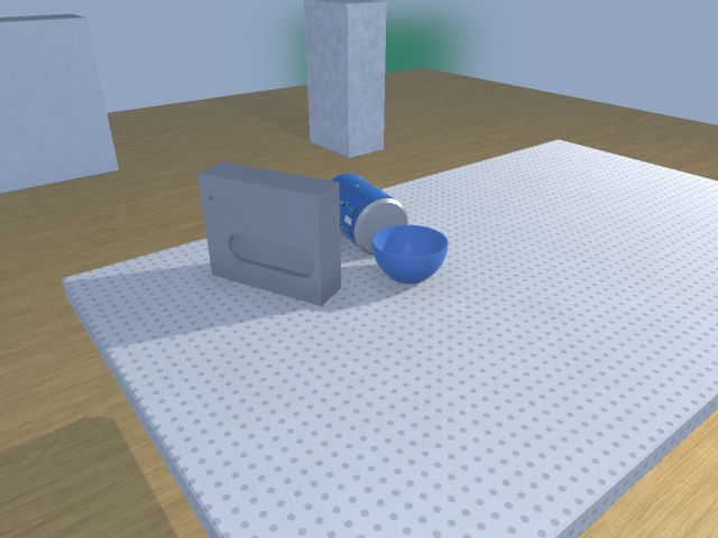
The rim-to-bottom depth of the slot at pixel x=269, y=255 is 0.008 metres.
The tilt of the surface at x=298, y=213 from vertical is 0 deg.
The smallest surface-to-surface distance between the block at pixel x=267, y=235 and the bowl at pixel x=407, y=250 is 0.040 metres.
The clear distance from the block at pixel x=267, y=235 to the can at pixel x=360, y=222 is 0.064 metres.
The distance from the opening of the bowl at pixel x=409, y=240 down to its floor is 0.041 metres.
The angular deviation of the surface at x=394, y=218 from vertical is 0 deg.
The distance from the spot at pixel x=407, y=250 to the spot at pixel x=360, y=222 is 0.067 metres.
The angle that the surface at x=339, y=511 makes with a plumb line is 90 deg.
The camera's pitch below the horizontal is 29 deg.
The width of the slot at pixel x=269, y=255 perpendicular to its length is 0.034 metres.
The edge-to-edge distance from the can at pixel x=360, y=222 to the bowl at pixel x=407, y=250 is 0.013 metres.
